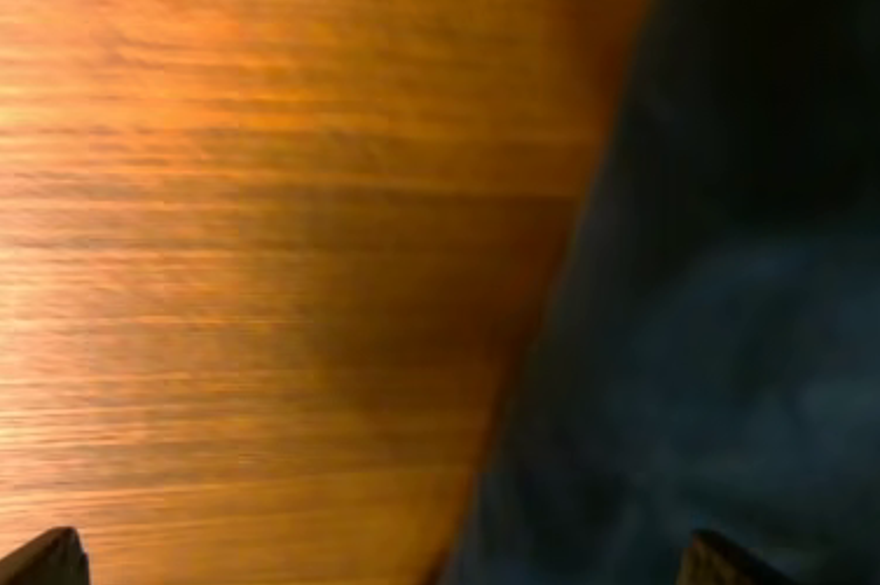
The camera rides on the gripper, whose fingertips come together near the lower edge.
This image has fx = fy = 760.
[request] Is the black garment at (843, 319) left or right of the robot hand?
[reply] Right for the black garment.
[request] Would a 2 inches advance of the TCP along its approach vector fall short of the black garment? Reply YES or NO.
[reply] YES
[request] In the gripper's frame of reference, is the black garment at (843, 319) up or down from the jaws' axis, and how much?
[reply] It's 0.8 inches down in the gripper's frame.
